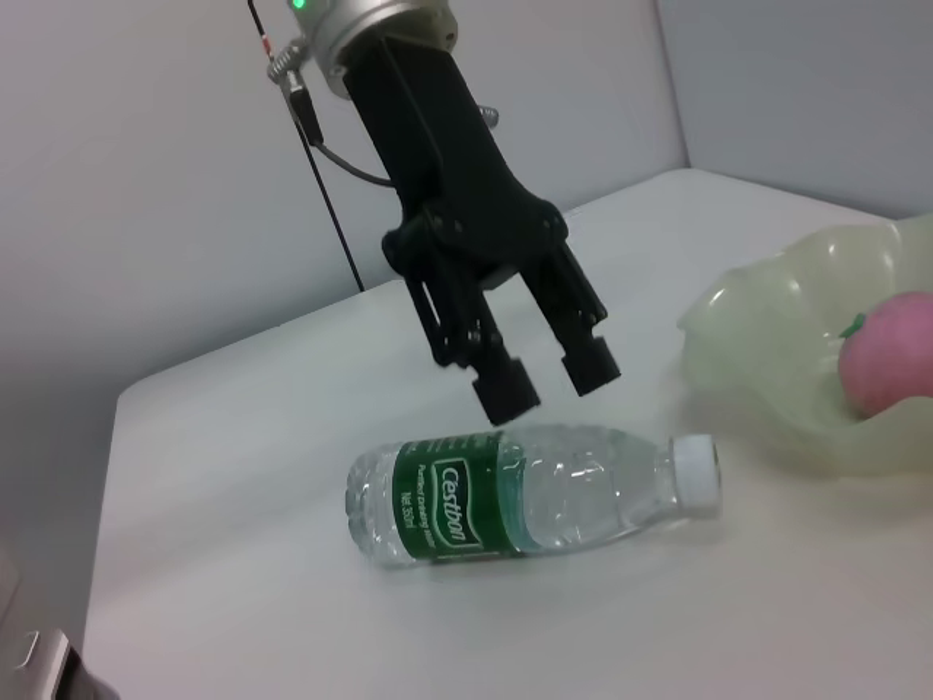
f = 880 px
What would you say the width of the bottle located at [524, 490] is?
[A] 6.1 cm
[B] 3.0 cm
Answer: A
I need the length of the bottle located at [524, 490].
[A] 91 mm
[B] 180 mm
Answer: B
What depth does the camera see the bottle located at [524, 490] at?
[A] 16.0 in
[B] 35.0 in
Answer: A
